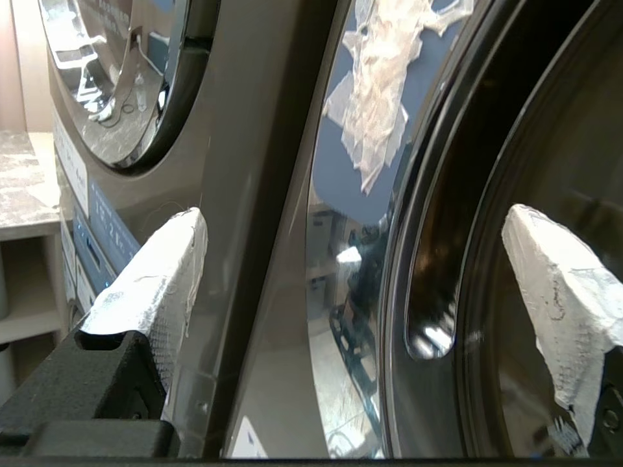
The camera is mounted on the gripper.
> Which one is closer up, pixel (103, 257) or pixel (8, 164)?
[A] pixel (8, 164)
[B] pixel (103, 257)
[B]
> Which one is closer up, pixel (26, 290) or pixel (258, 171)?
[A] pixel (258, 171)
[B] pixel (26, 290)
[A]
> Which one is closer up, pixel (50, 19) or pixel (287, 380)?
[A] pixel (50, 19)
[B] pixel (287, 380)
[B]
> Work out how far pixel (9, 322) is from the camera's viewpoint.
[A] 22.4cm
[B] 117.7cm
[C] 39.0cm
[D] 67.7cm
[B]
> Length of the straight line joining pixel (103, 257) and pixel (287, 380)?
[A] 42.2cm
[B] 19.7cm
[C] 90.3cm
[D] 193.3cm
[A]
